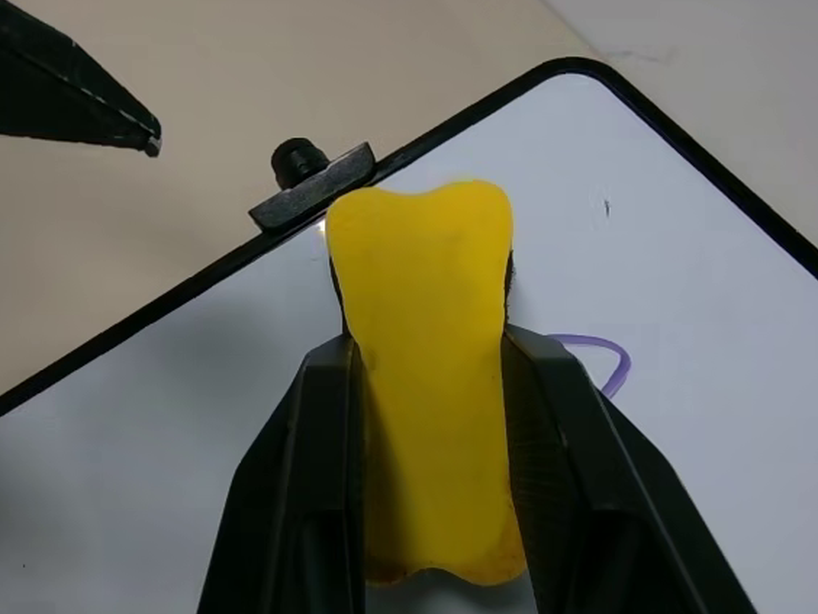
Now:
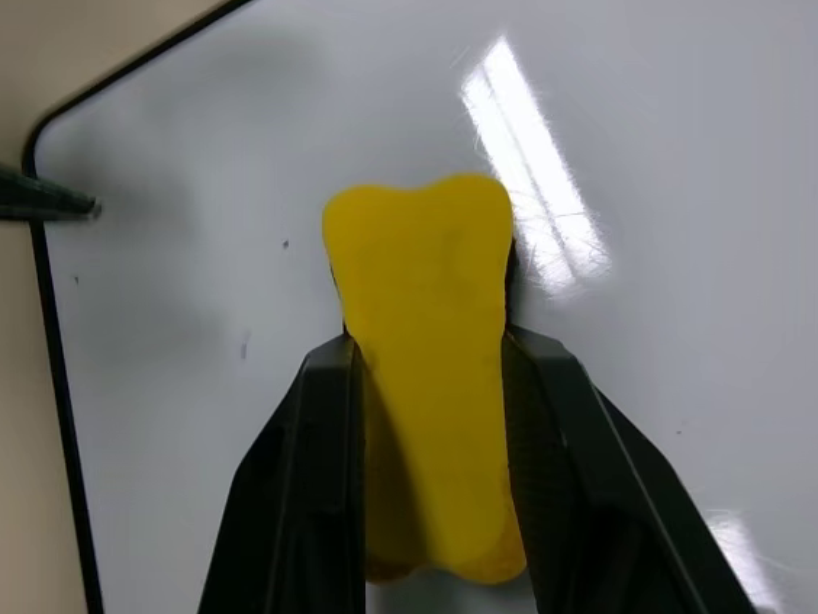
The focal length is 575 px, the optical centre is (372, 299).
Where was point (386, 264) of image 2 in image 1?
moved
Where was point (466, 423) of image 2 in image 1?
moved
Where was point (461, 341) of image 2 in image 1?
moved
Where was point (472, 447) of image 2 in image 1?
moved
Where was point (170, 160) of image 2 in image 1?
[97, 516]
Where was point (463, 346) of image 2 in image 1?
moved
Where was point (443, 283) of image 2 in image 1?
moved
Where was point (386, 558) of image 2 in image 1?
on the gripper
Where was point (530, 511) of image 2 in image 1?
on the gripper
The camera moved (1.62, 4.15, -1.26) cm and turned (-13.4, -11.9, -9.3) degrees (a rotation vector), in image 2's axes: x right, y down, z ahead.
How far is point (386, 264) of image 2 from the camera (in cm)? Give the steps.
Same point in image 1: it moved, so can't triangulate
Estimated depth: about 9.8 cm
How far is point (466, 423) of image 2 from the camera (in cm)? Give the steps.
Same point in image 1: it moved, so can't triangulate
Estimated depth: about 9.2 cm
